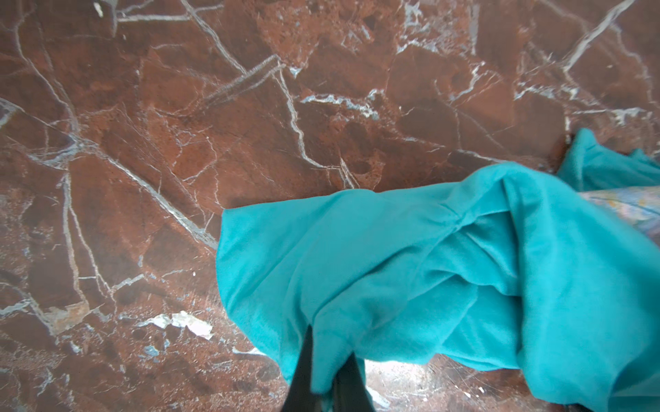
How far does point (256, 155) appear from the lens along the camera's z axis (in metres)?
0.165

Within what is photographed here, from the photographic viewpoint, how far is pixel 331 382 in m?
0.065

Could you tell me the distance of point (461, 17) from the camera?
0.161m

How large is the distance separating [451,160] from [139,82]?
22.7cm

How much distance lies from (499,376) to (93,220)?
0.324 m

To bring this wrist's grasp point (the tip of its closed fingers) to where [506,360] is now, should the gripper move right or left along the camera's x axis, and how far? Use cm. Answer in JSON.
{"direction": "right", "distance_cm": 11.3}

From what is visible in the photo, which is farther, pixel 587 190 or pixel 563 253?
pixel 587 190

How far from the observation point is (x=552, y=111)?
0.542 ft

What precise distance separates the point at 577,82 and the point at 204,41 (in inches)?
10.43

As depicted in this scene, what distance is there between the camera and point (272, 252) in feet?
0.500

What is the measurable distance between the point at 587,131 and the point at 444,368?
19.2cm

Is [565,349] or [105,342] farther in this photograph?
[105,342]

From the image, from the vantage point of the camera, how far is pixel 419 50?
0.531 feet

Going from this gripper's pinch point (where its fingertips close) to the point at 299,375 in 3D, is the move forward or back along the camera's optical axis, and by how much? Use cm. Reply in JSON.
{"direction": "back", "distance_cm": 2.7}

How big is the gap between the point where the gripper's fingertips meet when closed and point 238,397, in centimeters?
13.9

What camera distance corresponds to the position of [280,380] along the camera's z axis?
177mm

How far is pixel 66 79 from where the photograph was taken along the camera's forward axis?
161 mm

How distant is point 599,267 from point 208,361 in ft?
0.854

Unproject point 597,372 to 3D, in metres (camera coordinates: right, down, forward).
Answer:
(0.163, 0.095, 0.139)

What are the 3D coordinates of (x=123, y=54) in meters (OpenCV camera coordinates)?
(-0.142, -0.098, 0.160)

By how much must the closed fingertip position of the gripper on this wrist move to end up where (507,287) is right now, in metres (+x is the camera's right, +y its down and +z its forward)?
(0.108, -0.005, 0.044)

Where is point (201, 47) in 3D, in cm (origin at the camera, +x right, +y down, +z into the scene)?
(-8.8, -10.2, 16.0)

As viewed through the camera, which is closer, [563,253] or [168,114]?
[563,253]

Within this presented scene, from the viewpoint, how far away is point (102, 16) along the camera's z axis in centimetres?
15.8

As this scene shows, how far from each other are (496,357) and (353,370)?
13.2 cm
